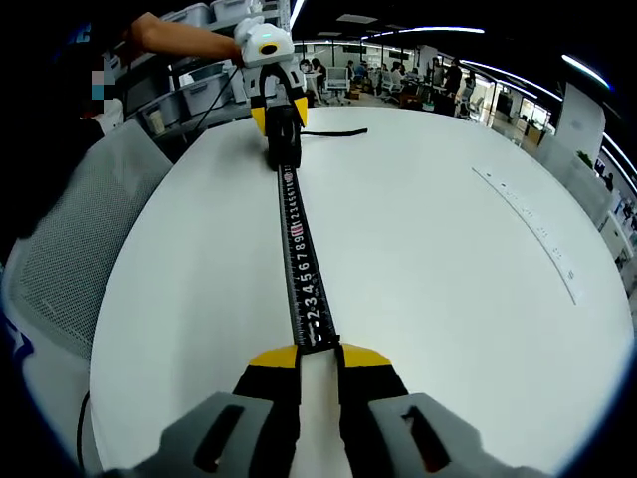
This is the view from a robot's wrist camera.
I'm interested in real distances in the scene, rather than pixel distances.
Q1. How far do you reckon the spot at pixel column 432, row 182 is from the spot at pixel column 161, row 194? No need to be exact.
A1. 42 cm

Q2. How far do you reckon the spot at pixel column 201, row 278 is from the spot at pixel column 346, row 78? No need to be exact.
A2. 431 cm

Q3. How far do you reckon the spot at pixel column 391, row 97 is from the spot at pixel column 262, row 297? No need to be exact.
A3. 535 cm

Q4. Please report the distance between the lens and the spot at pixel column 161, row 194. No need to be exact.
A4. 27 cm

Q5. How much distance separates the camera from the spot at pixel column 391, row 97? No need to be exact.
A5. 382 cm

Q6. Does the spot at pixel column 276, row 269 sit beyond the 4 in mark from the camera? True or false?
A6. true

